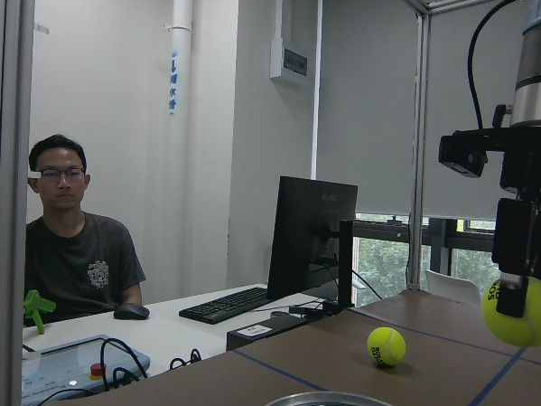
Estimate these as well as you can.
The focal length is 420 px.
From where the picture was taken, pixel x=105, y=66 is about 2.42 m away.
Going straight from pixel x=58, y=391 to pixel x=114, y=164 covers 1.89 m.
The z-distance from the camera to pixel x=272, y=18 is 2.64 m.
Between pixel x=58, y=391 and pixel x=31, y=347, the one lying at greater depth is pixel x=31, y=347.
As far as I can tell, pixel x=218, y=169 is 2.48 m from the camera.
In this photo, of pixel x=114, y=164 and pixel x=10, y=173, the one closer to the camera is pixel x=10, y=173.
Going straight from pixel x=10, y=173 to pixel x=105, y=66 covers 2.15 m.
